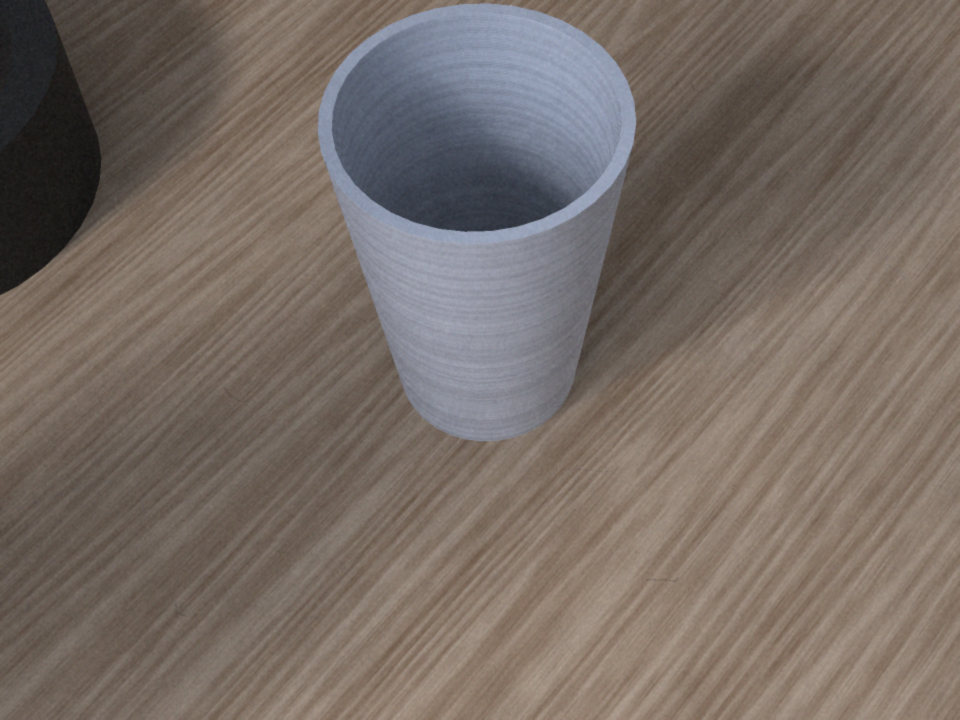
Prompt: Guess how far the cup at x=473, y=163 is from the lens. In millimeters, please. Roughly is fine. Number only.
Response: 360

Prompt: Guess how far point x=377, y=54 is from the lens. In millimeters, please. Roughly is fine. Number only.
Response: 321

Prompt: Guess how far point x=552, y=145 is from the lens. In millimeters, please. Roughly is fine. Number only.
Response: 346

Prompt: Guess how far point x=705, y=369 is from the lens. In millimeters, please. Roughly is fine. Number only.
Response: 388

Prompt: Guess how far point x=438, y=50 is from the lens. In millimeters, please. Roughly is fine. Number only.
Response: 330

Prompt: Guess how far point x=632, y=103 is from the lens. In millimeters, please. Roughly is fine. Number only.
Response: 307

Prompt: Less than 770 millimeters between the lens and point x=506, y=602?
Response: Yes

